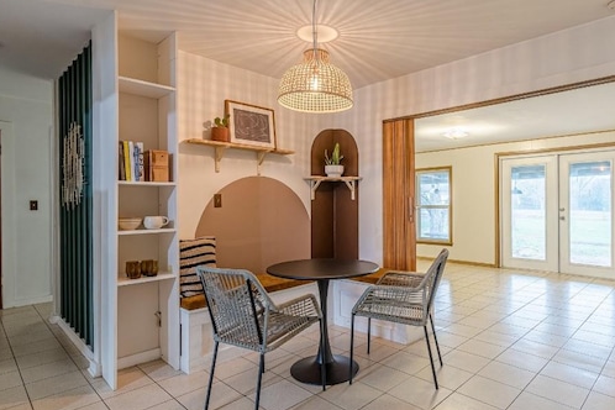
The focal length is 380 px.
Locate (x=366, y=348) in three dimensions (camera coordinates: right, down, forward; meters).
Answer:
(0.49, 1.18, 3.08)

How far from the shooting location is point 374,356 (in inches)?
115

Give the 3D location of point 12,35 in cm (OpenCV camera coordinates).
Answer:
(-211, -123, 293)

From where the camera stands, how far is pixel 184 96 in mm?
3172

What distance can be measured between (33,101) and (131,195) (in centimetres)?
286

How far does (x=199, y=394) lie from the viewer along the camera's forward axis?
2456mm

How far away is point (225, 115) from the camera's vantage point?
132 inches

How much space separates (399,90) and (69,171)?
301 centimetres

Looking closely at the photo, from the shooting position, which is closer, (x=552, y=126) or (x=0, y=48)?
(x=0, y=48)

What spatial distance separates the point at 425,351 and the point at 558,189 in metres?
4.54

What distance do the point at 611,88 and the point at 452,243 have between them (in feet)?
14.0

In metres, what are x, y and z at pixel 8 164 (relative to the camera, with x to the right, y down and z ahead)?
(-3.39, -0.46, 4.64)

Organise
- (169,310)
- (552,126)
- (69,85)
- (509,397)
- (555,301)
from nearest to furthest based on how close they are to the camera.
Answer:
(509,397), (169,310), (69,85), (555,301), (552,126)

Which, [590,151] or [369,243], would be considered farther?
[590,151]

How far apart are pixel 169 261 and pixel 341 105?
5.58 ft

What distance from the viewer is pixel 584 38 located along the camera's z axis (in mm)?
2416

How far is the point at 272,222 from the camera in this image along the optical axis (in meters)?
3.70

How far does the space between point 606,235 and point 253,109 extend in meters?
5.55

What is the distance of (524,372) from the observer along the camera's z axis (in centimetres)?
253

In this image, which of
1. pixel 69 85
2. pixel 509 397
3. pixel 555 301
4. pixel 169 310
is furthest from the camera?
pixel 555 301

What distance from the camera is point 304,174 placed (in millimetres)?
3969

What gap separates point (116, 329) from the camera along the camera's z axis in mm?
2577

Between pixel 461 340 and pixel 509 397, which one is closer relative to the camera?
pixel 509 397
